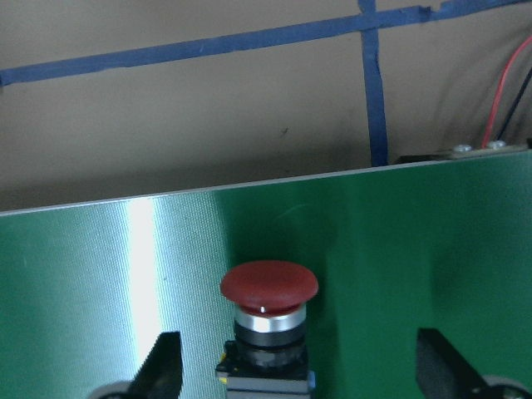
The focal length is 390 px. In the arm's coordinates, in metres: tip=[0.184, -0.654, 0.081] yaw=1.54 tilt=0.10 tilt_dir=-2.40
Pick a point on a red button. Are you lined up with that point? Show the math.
Red button: pixel (270, 287)
Where the gripper would land: (296, 338)
Gap right in the picture ~ -0.010 m
Gap up in the picture ~ 0.023 m
Picture right, in the arm's axes = (cos(yaw), sin(yaw)) = (cos(1.54), sin(1.54)) = (0.031, 1.000)
Picture up, in the arm's axes = (-sin(yaw), cos(yaw)) = (-1.000, 0.031)
Move = gap right * picture right + gap up * picture up = -0.010 * (0.031, 1.000) + 0.023 * (-1.000, 0.031) = (-0.023, -0.009) m
Goal = tip + move = (0.184, -0.654) + (-0.023, -0.009) = (0.161, -0.663) m
Distance to move = sqrt((-0.023)**2 + (-0.009)**2) = 0.025 m
Lined up (within 0.02 m)? 0.025 >= 0.02, so no
